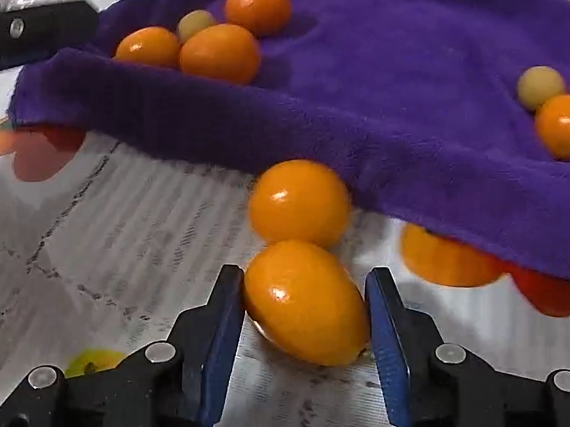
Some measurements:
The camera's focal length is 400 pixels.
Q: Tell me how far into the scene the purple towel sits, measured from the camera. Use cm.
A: 21.6 centimetres.
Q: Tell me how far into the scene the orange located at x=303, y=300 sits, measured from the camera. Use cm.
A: 10.3 centimetres.
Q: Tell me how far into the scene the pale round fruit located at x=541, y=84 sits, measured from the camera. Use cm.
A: 17.5 centimetres.
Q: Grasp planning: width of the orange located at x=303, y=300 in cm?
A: 2.9 centimetres.
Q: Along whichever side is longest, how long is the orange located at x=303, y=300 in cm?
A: 4.2 centimetres.
